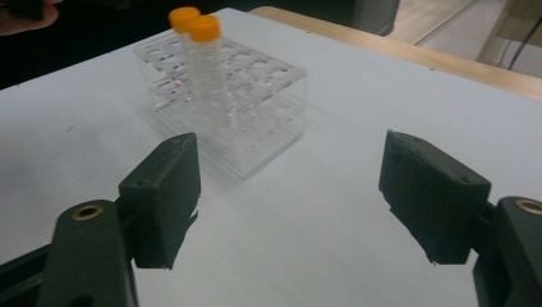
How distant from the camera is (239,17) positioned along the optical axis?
1.683 ft

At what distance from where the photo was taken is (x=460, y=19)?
2205mm

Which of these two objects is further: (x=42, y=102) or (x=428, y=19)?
(x=428, y=19)

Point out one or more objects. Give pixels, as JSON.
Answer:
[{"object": "clear rack", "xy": [256, 128]}]

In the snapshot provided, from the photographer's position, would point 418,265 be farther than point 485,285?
Yes

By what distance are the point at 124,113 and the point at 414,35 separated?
2254 mm

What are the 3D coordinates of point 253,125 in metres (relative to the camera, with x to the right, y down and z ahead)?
(-0.015, -0.024, 0.243)

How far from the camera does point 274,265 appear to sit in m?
0.189

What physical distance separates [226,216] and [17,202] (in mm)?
182

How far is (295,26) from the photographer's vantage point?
1.735ft

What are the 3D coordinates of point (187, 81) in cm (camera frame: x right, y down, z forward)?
(-7.0, -6.0, 23.1)

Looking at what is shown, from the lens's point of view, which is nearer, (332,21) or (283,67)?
(283,67)

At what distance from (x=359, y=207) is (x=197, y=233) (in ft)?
0.416

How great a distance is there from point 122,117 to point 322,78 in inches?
9.61

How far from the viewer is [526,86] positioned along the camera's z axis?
1.180ft

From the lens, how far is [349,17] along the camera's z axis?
1.395 m

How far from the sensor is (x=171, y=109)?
317 mm

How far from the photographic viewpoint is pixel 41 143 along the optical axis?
0.285 metres
